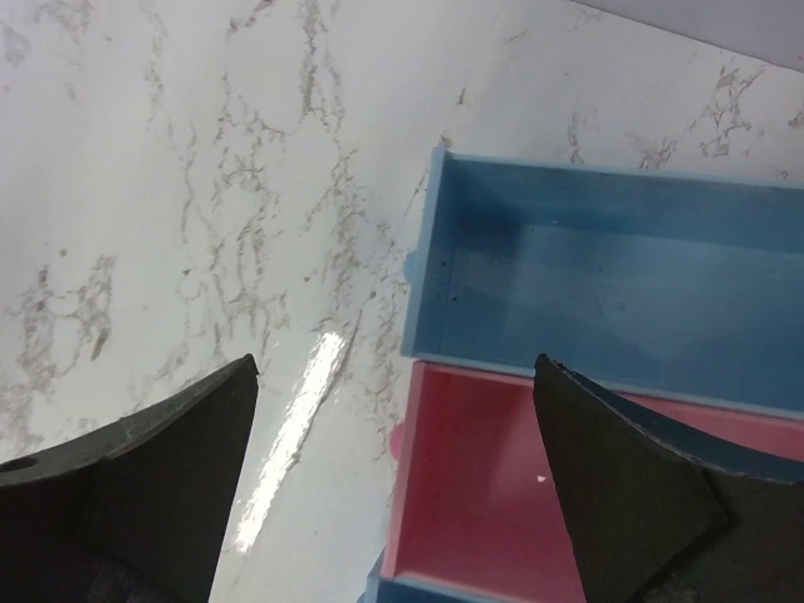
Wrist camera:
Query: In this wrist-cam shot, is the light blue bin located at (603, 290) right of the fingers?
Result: yes
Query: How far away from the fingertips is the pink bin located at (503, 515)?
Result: approx 12.7 centimetres
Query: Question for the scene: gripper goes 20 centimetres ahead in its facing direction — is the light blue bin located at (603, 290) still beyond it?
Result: no
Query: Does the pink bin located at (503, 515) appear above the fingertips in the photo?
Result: no
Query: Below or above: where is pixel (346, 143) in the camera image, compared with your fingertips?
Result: above
